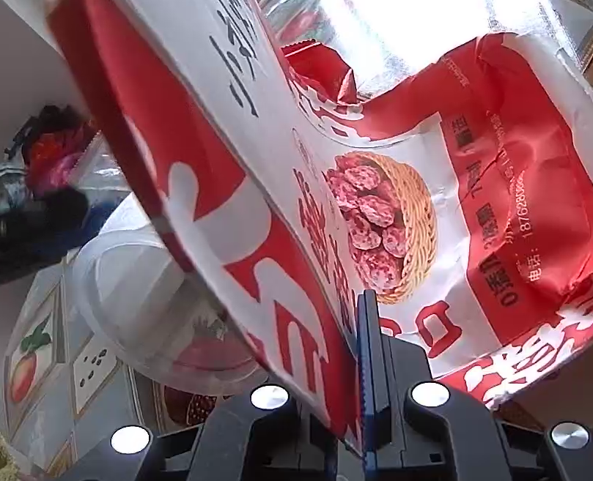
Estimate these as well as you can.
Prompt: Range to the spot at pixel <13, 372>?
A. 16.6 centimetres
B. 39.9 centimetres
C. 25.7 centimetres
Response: B

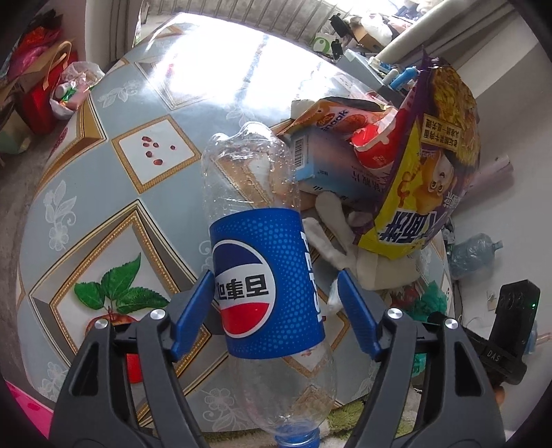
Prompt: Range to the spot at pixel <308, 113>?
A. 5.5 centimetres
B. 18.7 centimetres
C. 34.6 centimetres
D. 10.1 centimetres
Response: B

